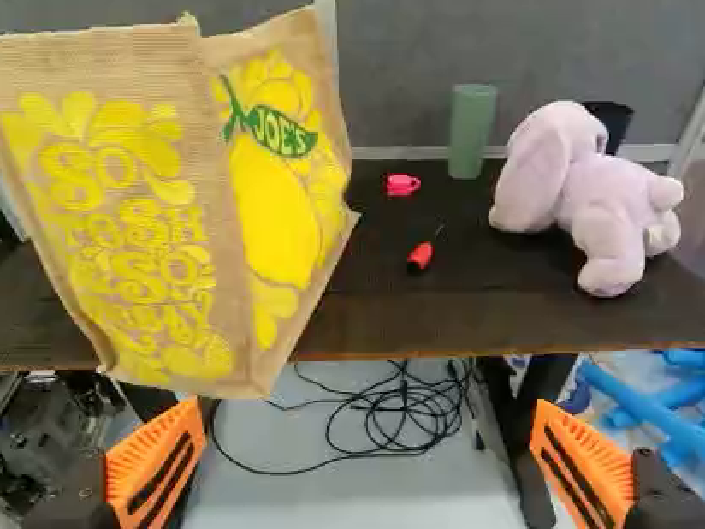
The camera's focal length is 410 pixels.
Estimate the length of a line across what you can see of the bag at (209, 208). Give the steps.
True size: about 35.0 cm
Endpoints: (26, 226), (343, 195)
Size in the image = sqrt((343 - 26)^2 + (226 - 195)^2) = 319 px
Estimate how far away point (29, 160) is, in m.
0.27
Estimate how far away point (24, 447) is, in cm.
79.5
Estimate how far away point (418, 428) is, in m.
1.16
